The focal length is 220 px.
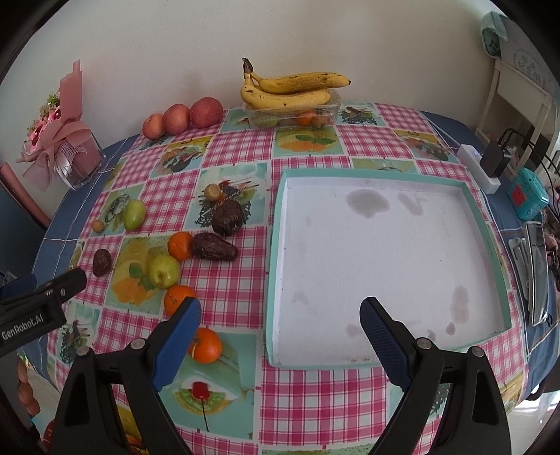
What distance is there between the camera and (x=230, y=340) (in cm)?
20.0

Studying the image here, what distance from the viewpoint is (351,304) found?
0.203 meters

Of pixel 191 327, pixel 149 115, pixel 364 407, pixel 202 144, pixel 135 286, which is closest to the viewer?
pixel 191 327

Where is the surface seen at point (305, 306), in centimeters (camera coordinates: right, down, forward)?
(2.6, 6.6, 20.8)

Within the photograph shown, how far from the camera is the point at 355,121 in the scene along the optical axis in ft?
1.259

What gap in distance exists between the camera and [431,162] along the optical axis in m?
0.289

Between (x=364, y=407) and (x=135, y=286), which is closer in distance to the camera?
(x=364, y=407)

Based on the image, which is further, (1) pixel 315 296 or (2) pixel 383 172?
(2) pixel 383 172

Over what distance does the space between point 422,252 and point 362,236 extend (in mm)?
81

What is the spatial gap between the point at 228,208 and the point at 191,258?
0.257ft

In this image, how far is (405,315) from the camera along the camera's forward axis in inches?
7.36

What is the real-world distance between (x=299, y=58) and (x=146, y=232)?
1.570ft

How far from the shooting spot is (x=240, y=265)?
0.796 feet

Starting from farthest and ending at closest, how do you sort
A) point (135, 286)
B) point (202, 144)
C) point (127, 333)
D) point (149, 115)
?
point (149, 115)
point (202, 144)
point (135, 286)
point (127, 333)

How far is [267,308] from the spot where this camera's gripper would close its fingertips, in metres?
0.061

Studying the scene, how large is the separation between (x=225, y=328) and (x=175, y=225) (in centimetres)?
16.8

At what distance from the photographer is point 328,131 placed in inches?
14.12

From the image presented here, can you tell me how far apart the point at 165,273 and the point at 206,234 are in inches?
2.63

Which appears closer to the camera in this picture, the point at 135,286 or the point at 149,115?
the point at 135,286

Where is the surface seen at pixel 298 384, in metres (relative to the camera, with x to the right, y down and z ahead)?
(0.018, 0.136, 0.170)

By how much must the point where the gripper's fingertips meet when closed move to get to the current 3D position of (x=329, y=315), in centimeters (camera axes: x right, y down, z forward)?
(4.9, 3.8, 7.1)

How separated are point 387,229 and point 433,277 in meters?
0.084

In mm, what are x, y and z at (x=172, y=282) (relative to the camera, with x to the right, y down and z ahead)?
(-115, 45, 207)

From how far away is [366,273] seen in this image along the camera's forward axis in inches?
8.56

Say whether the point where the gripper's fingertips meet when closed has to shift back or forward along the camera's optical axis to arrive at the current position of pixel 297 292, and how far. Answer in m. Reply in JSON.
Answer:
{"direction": "forward", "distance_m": 0.088}

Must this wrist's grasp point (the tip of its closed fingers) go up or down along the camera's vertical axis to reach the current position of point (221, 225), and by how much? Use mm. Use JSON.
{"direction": "up", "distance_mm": 53}

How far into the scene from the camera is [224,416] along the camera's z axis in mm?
153
